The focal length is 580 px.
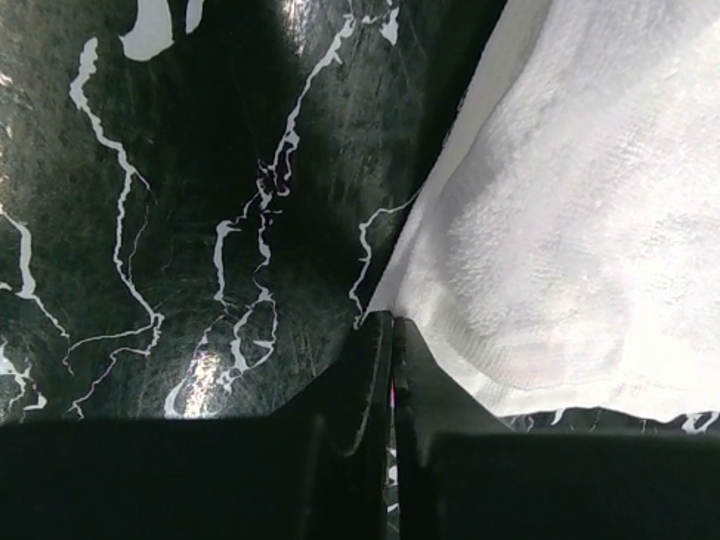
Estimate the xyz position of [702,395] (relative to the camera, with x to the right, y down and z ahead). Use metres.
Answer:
(0.144, 0.053, 0.232)

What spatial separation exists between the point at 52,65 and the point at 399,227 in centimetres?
8.0

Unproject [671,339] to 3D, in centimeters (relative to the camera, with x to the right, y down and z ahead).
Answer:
(11.2, 2.5, 19.9)

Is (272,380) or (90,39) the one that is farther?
(272,380)

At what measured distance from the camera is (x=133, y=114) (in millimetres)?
112

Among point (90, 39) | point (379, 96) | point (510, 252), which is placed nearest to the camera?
point (90, 39)

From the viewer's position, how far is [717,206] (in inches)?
6.67

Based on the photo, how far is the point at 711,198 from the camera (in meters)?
0.17

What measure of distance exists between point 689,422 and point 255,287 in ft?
0.72

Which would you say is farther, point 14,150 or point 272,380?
point 272,380

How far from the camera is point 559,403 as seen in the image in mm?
207

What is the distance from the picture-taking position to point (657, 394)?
0.22 m

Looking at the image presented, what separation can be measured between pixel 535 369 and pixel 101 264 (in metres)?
0.13

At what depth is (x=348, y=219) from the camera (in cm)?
13.9

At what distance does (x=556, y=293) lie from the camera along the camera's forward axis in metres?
0.17

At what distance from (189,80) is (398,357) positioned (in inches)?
2.62

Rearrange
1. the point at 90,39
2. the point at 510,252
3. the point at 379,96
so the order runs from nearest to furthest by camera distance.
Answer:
the point at 90,39 < the point at 379,96 < the point at 510,252

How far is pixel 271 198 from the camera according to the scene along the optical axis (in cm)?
13.0

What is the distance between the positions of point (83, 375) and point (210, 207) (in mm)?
54

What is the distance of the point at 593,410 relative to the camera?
220 mm

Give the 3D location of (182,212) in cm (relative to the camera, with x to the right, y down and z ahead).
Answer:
(-3.8, -1.2, 12.6)

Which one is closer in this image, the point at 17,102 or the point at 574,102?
the point at 17,102

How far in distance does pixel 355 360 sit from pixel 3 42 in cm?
8.1
